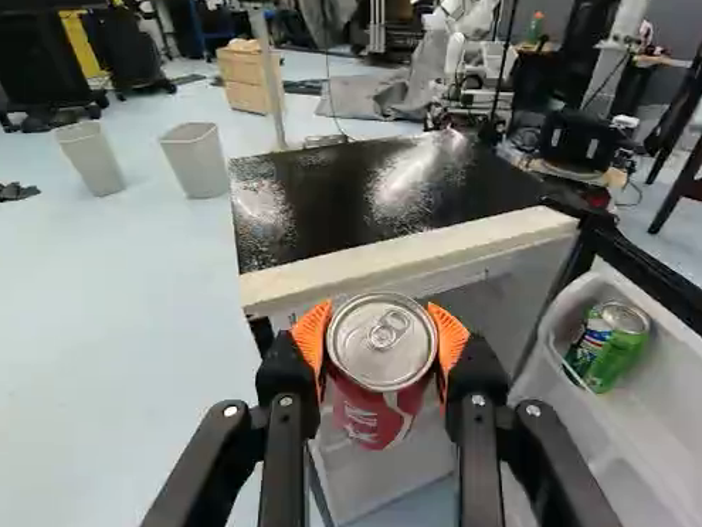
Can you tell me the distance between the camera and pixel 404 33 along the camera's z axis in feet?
16.24

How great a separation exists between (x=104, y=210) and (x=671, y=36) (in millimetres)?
4256

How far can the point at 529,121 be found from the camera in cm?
308.5

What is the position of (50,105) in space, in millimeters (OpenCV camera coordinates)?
(-2911, -1540, 3544)

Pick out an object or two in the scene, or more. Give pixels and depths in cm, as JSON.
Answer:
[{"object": "green can", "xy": [609, 347], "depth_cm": 35.9}, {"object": "fridge", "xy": [406, 259], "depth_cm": 38.3}, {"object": "red can", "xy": [383, 370], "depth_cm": 15.9}]

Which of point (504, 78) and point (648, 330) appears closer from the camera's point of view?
point (648, 330)

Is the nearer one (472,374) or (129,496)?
(472,374)

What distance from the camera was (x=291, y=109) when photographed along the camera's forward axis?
12.222 ft

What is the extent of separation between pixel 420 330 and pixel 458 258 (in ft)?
0.80

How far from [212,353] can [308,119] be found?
277.0 cm

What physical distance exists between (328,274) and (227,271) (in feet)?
4.61

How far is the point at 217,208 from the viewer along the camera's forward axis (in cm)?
213.8

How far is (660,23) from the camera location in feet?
7.78

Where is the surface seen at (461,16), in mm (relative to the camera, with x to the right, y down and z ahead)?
(715, -1596, 2106)

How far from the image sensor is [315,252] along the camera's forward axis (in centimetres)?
40.9

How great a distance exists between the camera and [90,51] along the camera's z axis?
4.27 m

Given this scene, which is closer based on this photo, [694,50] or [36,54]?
[694,50]

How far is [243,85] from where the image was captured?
354.3 centimetres
